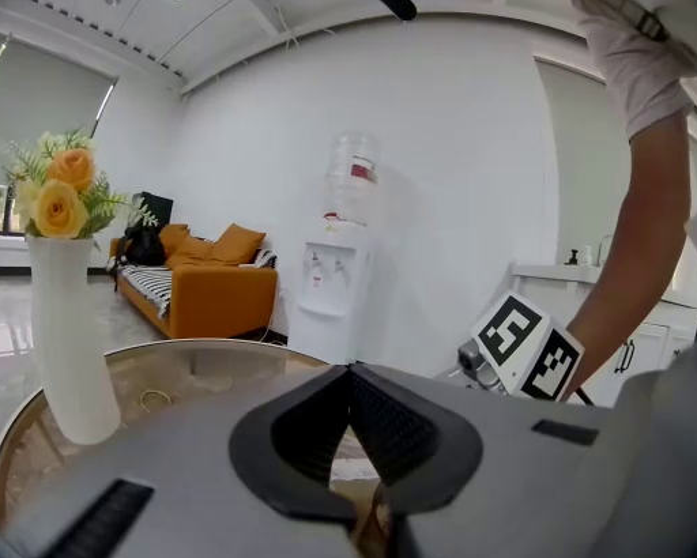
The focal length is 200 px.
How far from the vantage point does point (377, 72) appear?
3.562ft

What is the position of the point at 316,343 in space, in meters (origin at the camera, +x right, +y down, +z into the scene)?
(-0.151, 0.310, 0.961)

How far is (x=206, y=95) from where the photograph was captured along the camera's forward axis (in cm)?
184.0

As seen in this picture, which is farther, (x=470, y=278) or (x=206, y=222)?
(x=206, y=222)

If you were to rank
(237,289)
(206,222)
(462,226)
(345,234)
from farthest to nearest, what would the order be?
(206,222) > (237,289) > (462,226) > (345,234)

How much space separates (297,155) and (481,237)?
133.9 centimetres

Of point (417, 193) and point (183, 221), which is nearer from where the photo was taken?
point (417, 193)

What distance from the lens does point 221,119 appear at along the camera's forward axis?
5.506 feet

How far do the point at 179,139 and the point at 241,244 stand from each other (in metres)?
2.463

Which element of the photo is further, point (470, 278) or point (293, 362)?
point (470, 278)

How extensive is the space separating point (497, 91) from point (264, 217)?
1.869 metres

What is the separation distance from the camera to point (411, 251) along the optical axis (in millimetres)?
1103

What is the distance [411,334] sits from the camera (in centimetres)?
113.2

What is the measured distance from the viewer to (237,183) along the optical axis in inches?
61.09

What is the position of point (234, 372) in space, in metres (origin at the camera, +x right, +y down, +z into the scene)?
(-0.266, 0.225, 0.435)

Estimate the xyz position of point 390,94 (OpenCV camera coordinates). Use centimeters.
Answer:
(28.8, -125.2, 107.5)

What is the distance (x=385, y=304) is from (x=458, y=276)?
0.425 meters

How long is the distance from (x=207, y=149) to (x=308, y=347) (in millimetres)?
2349

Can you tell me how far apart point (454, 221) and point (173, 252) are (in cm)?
227.6

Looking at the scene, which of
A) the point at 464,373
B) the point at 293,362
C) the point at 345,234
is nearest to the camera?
the point at 464,373

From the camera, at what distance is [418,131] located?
1037 mm

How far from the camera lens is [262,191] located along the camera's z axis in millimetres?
1451

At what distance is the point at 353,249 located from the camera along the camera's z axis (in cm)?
87.6
